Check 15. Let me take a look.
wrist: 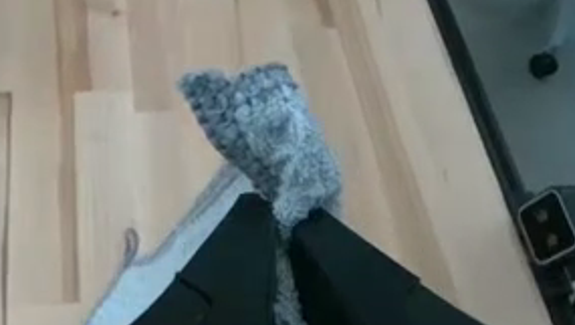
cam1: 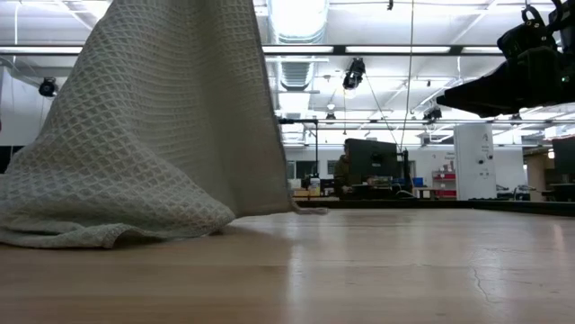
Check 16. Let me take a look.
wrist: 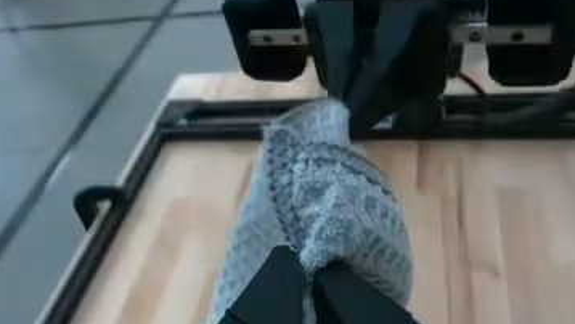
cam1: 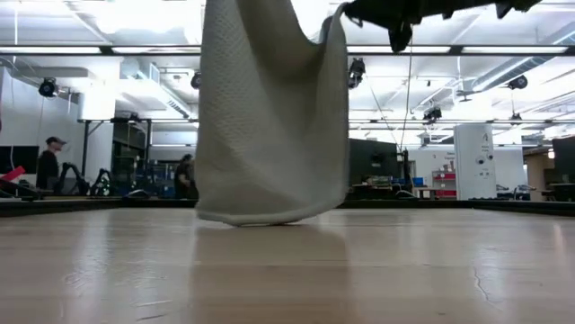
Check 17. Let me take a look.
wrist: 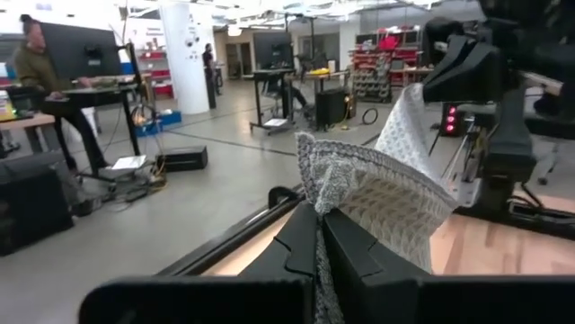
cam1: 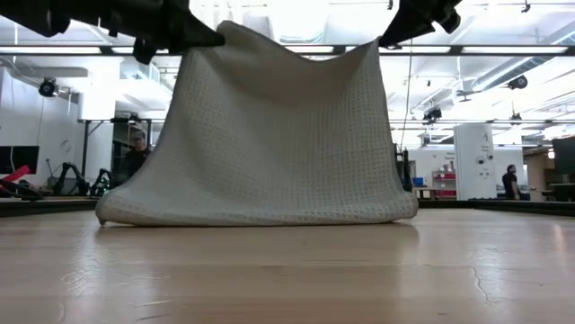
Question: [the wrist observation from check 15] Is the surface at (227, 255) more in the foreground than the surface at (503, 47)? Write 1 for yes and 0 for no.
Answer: 1

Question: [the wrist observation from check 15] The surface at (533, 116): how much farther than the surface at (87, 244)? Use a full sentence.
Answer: The surface at (533, 116) is farther from the camera than the surface at (87, 244) by 1321 mm.

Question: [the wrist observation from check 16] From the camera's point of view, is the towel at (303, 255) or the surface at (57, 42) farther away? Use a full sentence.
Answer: Of the two, the surface at (57, 42) and the towel at (303, 255), the farther is the surface at (57, 42).

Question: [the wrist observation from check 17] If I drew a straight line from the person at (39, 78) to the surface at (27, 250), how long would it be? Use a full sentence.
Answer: The direct distance between the person at (39, 78) and the surface at (27, 250) works out to 1502 mm.

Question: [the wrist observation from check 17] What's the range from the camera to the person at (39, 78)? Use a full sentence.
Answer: From where the picture was taken, the person at (39, 78) is about 2531 mm away.

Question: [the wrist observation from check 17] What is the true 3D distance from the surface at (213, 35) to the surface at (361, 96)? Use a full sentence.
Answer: The straight-line distance between the surface at (213, 35) and the surface at (361, 96) is 3325 mm.

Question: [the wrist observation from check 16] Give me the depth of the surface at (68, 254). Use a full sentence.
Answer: The z-distance from the camera to the surface at (68, 254) is 1806 mm.

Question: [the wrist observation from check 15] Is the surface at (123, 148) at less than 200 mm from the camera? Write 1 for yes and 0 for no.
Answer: 0

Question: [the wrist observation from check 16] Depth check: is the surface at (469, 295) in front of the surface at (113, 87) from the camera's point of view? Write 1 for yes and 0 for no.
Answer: 1

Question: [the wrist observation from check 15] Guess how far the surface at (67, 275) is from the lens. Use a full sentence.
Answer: Judging by eye, the surface at (67, 275) is 403 mm from the camera.

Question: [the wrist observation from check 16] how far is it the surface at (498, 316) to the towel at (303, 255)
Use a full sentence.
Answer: Measured in 3D, the distance from the surface at (498, 316) to the towel at (303, 255) is 449 mm.

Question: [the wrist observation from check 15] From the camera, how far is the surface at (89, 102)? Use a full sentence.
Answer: The estimated depth of the surface at (89, 102) from the camera is 464 mm.

